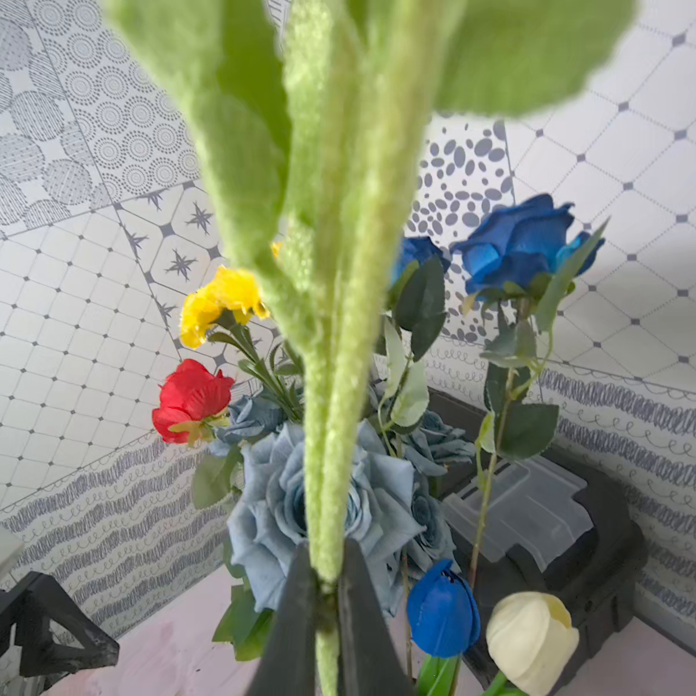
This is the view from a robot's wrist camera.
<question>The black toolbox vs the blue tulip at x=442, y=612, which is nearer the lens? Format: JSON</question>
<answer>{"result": "blue tulip"}</answer>
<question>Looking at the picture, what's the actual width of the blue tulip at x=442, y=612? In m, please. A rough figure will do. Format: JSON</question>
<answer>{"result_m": 0.04}</answer>
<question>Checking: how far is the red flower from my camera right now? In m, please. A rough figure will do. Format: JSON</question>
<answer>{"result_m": 0.39}</answer>
